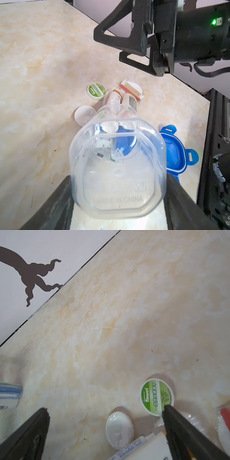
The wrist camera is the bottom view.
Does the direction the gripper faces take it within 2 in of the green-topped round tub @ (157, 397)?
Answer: no
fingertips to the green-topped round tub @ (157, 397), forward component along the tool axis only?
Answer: 73 mm more.
